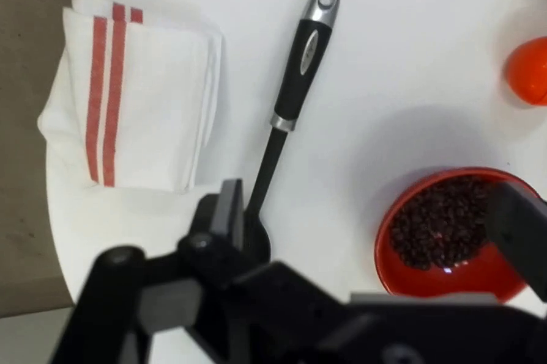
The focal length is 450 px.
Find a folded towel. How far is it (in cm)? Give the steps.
Position in the image: (156, 102)
Edges: (112, 186), (151, 8)
Size in pixels = √((151 - 112)² + (186 - 8)²) = 182 px
True size ≈ 15.7 cm
Distance from the camera = focal length × true size / size in pixels = 450 × 15.7 / 182 = 38.8 cm
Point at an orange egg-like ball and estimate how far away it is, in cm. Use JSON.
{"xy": [546, 71], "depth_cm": 36.4}
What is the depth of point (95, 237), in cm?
47.2
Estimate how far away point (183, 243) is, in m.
0.115
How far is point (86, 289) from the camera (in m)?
0.095
